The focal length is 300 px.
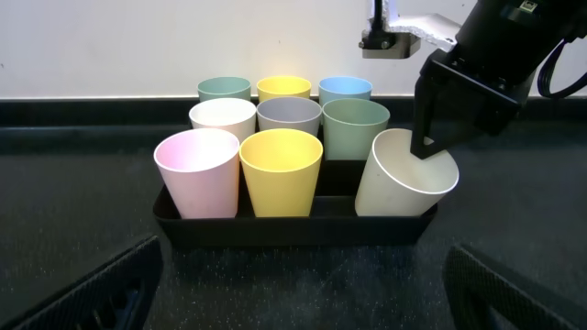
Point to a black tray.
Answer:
(274, 228)

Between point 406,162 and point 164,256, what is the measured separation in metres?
0.244

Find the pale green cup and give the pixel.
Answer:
(356, 119)

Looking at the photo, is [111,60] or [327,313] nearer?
[327,313]

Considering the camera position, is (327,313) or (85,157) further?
(85,157)

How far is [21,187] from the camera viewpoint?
0.364 meters

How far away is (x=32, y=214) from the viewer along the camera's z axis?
32.3 cm

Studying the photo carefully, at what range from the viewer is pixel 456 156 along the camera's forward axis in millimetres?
426

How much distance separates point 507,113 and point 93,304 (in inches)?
8.83

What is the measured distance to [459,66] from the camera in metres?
0.195

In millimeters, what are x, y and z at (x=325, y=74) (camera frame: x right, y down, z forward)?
(60, -143, 467)

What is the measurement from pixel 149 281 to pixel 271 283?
0.581 ft

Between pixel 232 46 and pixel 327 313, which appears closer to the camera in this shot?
pixel 327 313

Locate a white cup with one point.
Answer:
(403, 179)

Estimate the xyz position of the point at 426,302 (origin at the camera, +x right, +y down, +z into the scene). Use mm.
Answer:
(113, 110, 238)

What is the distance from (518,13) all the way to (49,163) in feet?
1.729

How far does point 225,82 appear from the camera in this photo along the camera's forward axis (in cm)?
43.4

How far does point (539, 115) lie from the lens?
0.505 metres

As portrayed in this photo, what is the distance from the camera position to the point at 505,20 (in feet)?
0.560

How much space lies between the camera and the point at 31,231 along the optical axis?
303 mm
